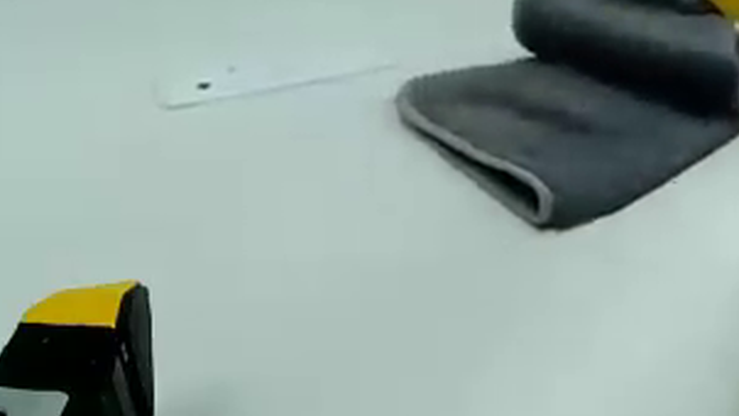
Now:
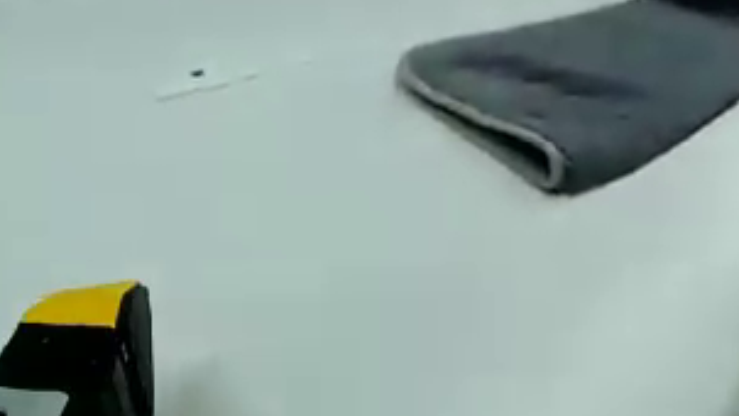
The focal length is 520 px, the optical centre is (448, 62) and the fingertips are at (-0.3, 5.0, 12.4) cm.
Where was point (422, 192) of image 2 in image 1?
[416, 219]
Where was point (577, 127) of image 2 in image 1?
[566, 166]
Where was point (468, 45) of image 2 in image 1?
[467, 79]
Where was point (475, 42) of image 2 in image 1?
[474, 77]
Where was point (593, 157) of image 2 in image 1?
[580, 196]
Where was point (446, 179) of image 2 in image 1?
[440, 209]
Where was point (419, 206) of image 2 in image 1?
[414, 232]
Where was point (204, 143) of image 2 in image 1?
[206, 152]
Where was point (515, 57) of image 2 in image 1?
[510, 94]
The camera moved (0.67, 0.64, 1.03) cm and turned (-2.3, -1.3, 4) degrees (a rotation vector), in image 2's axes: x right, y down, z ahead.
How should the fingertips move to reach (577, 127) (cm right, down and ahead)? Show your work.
In image 1: (566, 166)
Lens distortion: small
Without the rotation = (566, 166) rotated by (2.3, 1.3, -4) degrees = (584, 136)
Shift in y = 136 - 127 = 9 px, too small to triangulate
Depth ≈ 23.8 cm
Right of the camera ≈ 6.1 cm
Down from the camera ≈ 3.1 cm
From the fingertips = (right, down, depth) - fingertips = (6.1, 3.1, 23.8) - (-0.3, 5.0, 12.4) = (6.4, -1.9, 11.4) cm
Between the fingers? no
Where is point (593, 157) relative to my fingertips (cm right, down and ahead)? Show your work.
In image 1: (580, 196)
Lens distortion: small
Without the rotation = (580, 196) rotated by (2.3, 1.3, -4) degrees = (600, 165)
Shift in y = 165 - 157 = 8 px, too small to triangulate
Depth ≈ 21.3 cm
Right of the camera ≈ 6.2 cm
Down from the camera ≈ 4.1 cm
From the fingertips = (right, down, depth) - fingertips = (6.2, 4.1, 21.3) - (-0.3, 5.0, 12.4) = (6.5, -0.9, 8.9) cm
Between the fingers? no
